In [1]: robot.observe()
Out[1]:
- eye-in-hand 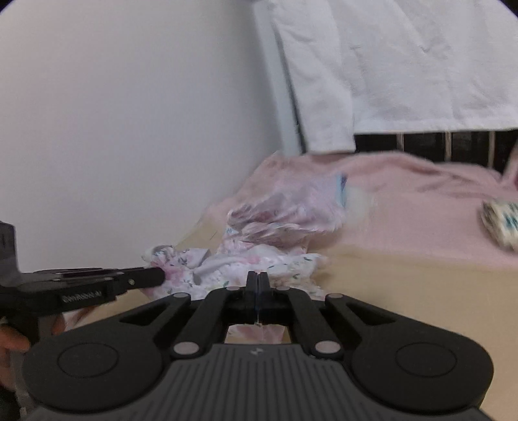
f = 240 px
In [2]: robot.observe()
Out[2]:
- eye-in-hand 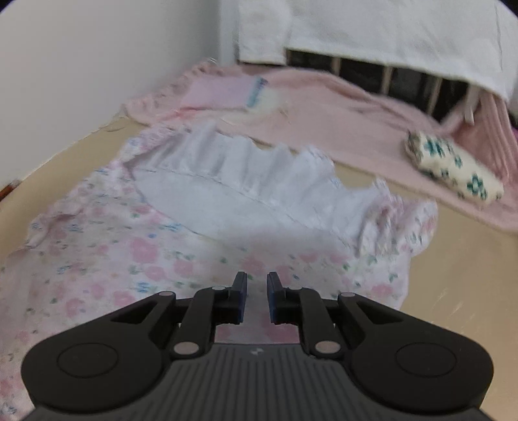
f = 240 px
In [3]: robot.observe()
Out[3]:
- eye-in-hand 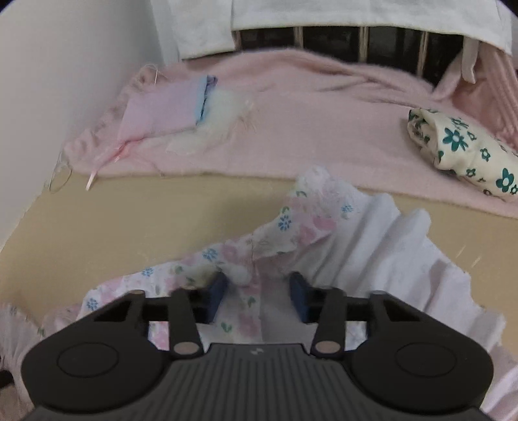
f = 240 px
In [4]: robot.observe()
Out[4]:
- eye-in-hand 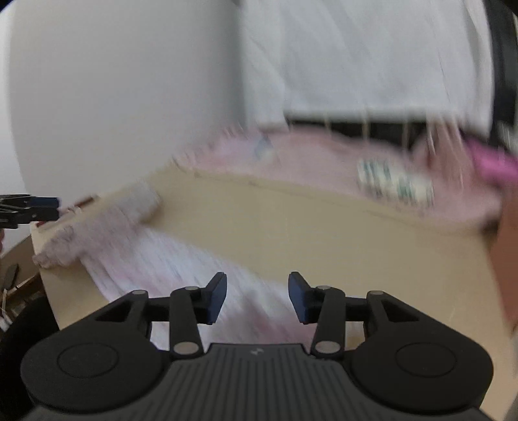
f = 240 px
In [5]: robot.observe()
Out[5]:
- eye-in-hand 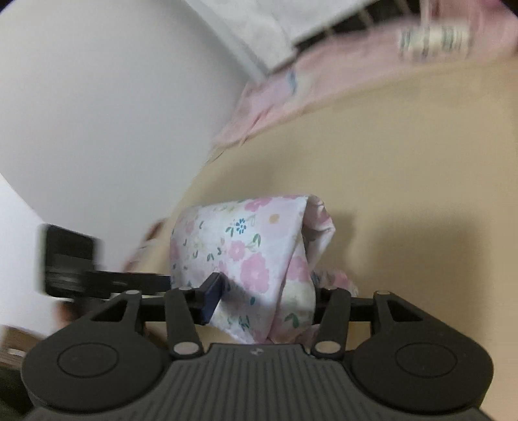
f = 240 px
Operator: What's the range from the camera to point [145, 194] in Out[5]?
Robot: approx. 0.545 m
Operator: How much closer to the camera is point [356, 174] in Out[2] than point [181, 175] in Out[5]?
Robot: 0.335 m
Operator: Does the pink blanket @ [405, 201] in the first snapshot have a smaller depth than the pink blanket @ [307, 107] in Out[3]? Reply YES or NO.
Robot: NO
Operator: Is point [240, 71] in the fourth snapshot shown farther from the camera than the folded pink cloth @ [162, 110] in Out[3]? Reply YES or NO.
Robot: YES
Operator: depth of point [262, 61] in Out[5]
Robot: approx. 0.626 m
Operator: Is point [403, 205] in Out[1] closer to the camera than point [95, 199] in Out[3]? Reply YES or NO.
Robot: NO
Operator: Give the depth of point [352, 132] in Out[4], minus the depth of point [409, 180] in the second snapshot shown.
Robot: 0.404 m
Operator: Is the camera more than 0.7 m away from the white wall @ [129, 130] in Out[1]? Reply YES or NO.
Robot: NO
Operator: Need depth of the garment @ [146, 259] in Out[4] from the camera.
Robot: approx. 0.318 m
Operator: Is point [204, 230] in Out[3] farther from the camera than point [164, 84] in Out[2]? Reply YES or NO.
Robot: NO
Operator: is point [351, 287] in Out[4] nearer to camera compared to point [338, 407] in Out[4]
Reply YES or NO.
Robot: NO
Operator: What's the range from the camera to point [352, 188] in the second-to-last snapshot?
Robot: approx. 0.471 m
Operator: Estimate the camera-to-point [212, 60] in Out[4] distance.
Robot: approx. 0.724 m
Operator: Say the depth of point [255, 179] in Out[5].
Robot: approx. 0.407 m
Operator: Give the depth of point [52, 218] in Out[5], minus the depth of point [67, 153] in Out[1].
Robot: 0.089 m
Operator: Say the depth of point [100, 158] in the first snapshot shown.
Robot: approx. 0.334 m
